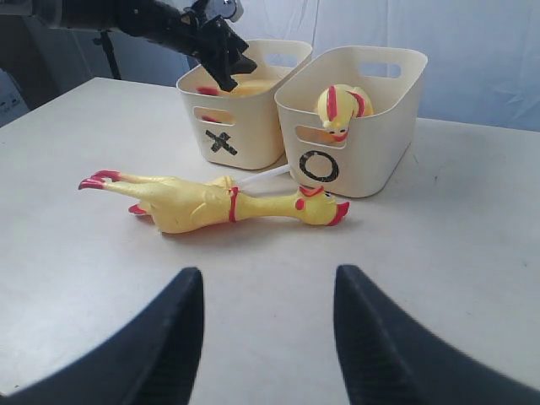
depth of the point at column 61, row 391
62 mm.
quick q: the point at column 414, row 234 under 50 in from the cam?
Yes.
